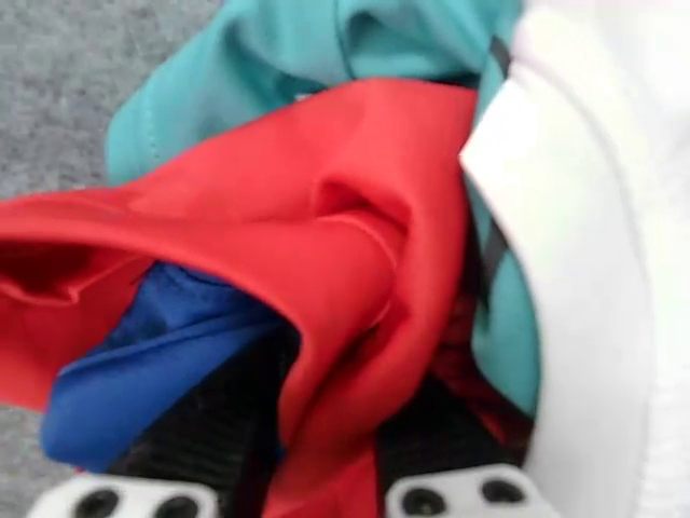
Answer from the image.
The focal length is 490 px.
Which is the far one, the point at x=192, y=316 or the point at x=437, y=465?
the point at x=192, y=316
I'm trying to figure out how much farther back the point at x=45, y=57 is than the point at x=477, y=448. Any idea in meters? No need to be exact.
0.02 m
How far apart, point to point, are the point at x=179, y=454 and the point at x=45, y=57 in meters? No need to be exact.
0.09 m
Give me the range from the camera to the point at x=191, y=433. Use meters. No need to be exact.
0.09 m
Camera-to-point at x=56, y=64 range in meters? No need to be exact.
0.11 m
Please report the distance between the lens and the point at x=179, y=454. Use meters. No need to be exact.
0.08 m
How far do you reckon the point at x=192, y=316 is from the point at x=56, y=64 in meters? No need to be exact.
0.06 m
